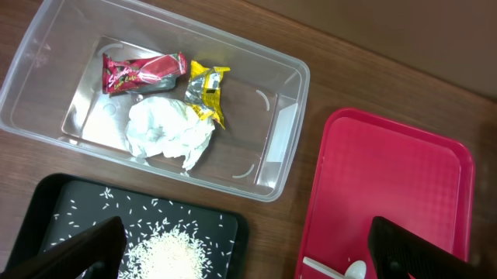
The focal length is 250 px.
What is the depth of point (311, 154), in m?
0.41
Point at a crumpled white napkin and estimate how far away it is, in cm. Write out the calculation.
Location: (168, 129)
Edges: (128, 123), (209, 141)
Apparent size = √((209 - 128)² + (141 - 123)²) = 83 px
Physical size ≈ 11.5 cm
Depth = focal length × physical size / apparent size = 250 × 11.5 / 83 = 34.6 cm
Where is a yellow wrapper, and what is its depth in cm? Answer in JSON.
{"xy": [207, 91], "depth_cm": 35.4}
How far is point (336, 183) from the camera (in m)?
0.42
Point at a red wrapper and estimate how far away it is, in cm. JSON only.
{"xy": [144, 73], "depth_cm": 34.7}
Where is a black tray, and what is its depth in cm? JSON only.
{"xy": [225, 225], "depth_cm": 37.3}
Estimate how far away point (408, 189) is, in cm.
43.8
